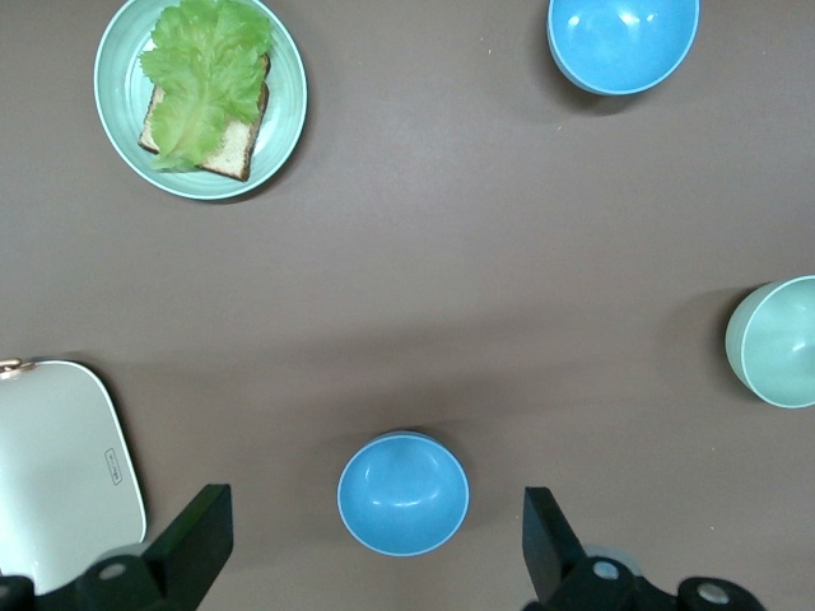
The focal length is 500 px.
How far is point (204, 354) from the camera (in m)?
0.52
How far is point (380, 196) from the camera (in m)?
0.50
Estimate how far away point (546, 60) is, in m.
0.48
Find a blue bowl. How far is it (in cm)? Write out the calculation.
Location: (404, 494)
Opposite edges: (358, 540), (448, 450)
Size in the image = √((448 − 358)² + (540 − 450)²) = 127 px
Real size ≈ 13.0 cm
Depth = focal length × real size ÷ size in the image = 500 × 13.0 ÷ 127 = 51.2 cm
